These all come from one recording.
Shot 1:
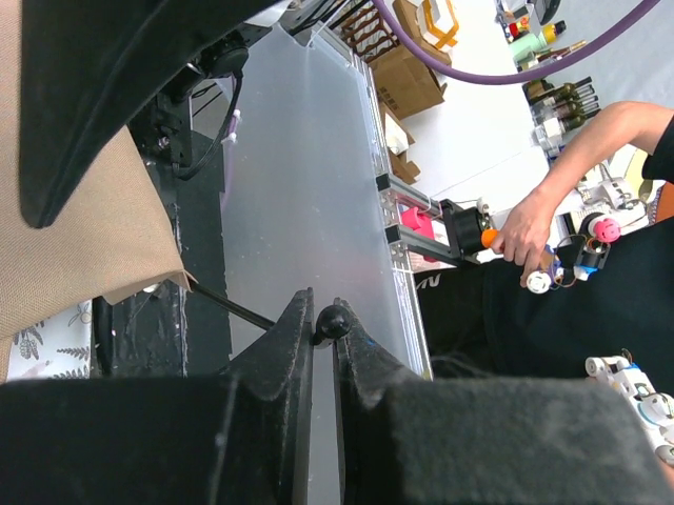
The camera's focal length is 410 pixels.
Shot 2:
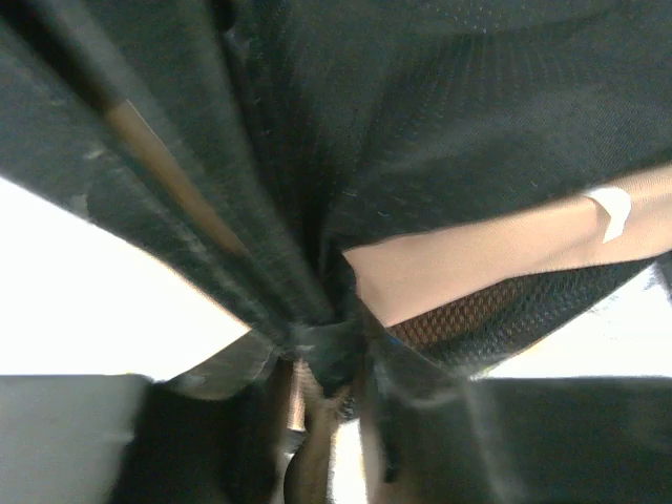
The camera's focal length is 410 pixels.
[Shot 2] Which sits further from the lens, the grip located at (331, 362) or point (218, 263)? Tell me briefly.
I'd go with the grip located at (331, 362).
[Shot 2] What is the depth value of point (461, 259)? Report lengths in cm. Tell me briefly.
Roughly 16.3 centimeters from the viewpoint.
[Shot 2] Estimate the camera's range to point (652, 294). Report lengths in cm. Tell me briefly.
Depth: 33.5 centimeters.
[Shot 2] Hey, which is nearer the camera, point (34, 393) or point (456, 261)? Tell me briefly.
The nearer one is point (34, 393).
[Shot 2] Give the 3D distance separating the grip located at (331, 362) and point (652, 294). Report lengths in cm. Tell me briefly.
That's roughly 36.2 centimeters.
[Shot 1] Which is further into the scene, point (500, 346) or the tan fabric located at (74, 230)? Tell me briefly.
point (500, 346)
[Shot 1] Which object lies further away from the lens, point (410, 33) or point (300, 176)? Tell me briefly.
point (410, 33)
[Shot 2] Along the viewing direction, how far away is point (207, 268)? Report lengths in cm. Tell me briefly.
6.9 centimeters, roughly.
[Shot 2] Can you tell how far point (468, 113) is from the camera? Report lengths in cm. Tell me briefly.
Estimated at 16.5 centimeters.
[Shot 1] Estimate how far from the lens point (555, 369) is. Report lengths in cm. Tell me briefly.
86.0 centimeters from the camera.
